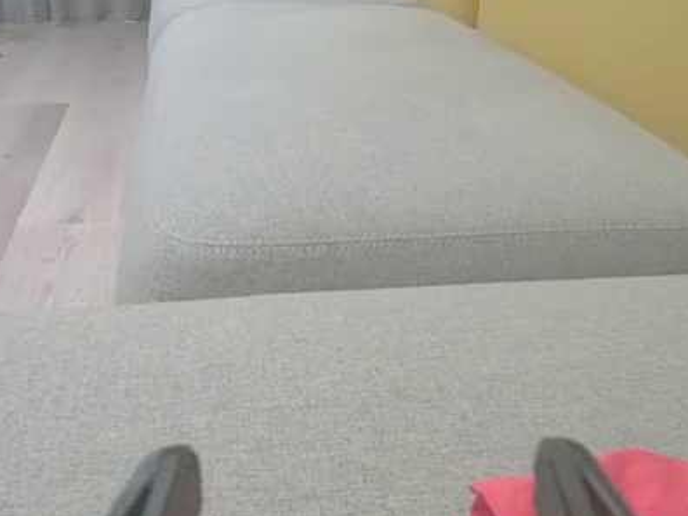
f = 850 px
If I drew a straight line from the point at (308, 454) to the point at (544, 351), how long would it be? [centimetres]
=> Just about 14.2 cm.
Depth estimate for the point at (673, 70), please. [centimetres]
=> I'd estimate 98.1 cm.
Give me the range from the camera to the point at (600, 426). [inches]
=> The depth is 13.6 in.
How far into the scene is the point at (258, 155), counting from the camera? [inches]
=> That's 30.3 in.
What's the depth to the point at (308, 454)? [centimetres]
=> The depth is 33.3 cm.
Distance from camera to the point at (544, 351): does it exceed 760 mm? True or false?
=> false
